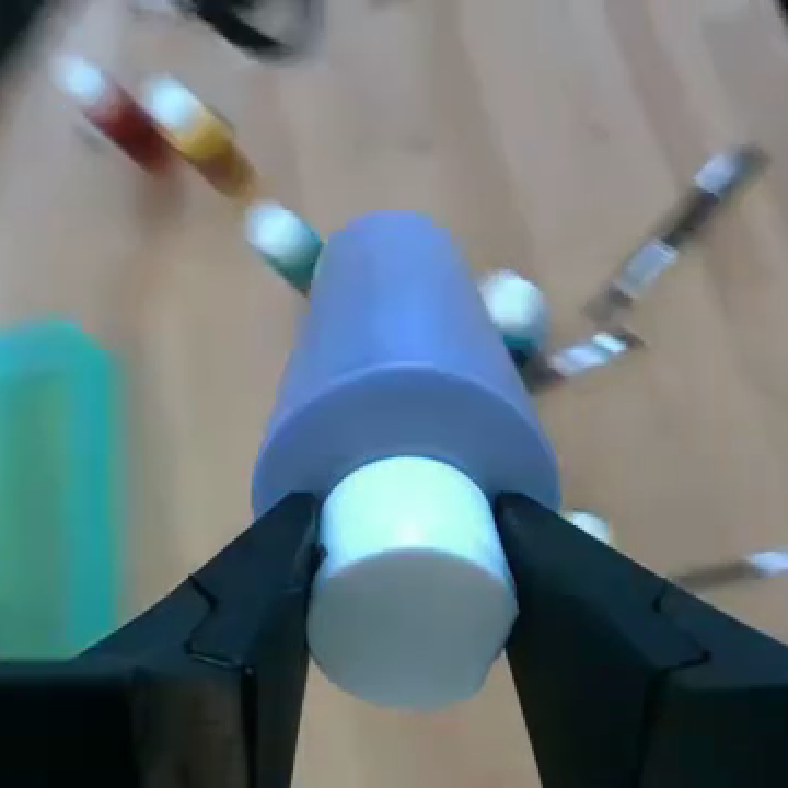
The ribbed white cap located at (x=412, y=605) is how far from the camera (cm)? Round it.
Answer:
9
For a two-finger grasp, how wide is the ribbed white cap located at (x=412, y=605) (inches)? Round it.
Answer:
1
